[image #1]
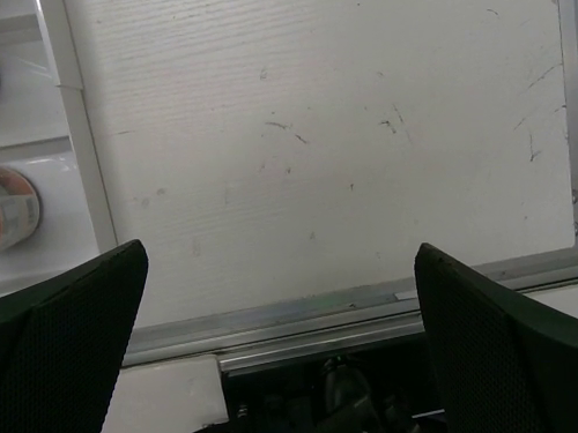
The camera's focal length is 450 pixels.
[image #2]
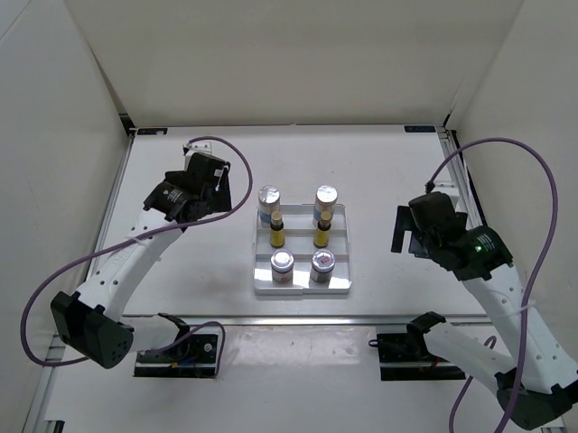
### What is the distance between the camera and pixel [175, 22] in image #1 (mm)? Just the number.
326

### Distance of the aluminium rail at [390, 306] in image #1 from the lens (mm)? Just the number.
379

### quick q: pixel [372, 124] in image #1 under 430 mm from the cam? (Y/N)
Y

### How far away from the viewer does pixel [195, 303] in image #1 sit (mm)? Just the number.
369

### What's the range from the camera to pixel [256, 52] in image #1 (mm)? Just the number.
332

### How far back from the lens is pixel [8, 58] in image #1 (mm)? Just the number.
321

